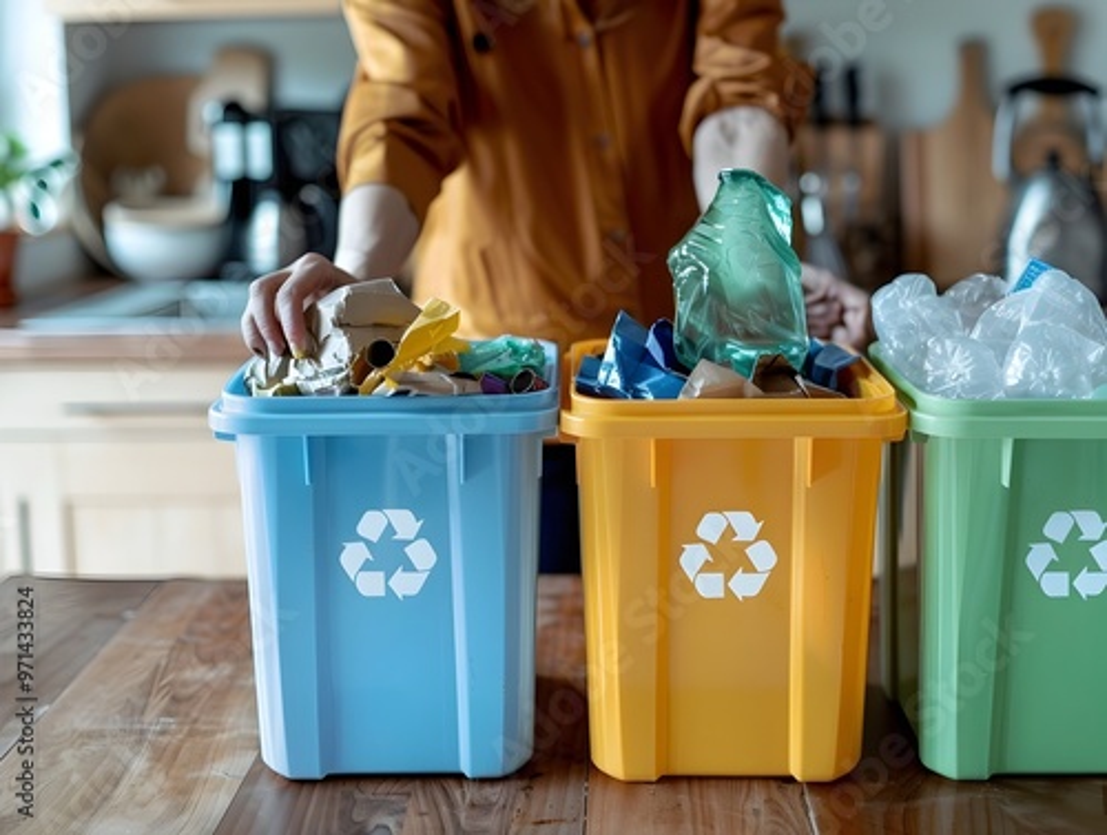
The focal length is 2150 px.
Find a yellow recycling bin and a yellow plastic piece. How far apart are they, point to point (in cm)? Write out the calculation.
Yellow recycling bin: pixel (729, 576), depth ≈ 173.9 cm
Yellow plastic piece: pixel (421, 342), depth ≈ 174.8 cm
Difference in the image plane ≈ 31.3 cm
Depth difference = 174.8 - 173.9 = 0.9 cm
Total distance = sqrt(difference in the image plane^2 + depth difference^2) = sqrt(31.3^2 + 0.9^2) = 31.3 cm
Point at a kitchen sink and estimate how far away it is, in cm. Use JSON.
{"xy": [151, 308], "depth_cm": 346.7}
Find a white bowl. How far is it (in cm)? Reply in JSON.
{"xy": [167, 238], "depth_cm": 369.2}
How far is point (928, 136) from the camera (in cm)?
365.6
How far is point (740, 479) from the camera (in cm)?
172.0
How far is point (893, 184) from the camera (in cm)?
373.0
